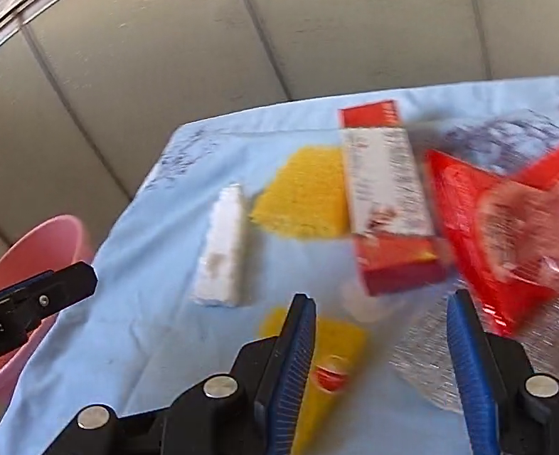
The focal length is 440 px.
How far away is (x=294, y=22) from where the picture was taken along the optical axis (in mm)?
698

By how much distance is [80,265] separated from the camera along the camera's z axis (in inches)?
8.62

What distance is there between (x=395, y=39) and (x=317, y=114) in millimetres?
477

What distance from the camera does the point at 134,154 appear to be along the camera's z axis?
837 mm

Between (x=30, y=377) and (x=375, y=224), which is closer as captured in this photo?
(x=375, y=224)

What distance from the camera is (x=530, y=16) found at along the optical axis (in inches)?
27.42

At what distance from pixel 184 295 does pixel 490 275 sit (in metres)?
0.20

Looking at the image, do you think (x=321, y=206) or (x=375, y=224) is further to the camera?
(x=321, y=206)

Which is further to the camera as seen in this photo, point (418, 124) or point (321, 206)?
point (418, 124)

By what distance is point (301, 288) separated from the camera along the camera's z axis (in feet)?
0.83

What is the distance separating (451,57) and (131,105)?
61.9cm

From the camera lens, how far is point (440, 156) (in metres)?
0.20

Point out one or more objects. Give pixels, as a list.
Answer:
- wrapper (521, 335)

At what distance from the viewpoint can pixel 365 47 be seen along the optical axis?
0.74m

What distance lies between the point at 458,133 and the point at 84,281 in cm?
24.7

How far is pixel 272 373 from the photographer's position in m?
0.09

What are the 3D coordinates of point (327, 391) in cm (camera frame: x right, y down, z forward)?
(1.9, 7.4, 18.8)

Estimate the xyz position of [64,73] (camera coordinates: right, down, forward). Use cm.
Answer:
(-41.7, -26.7, 71.5)
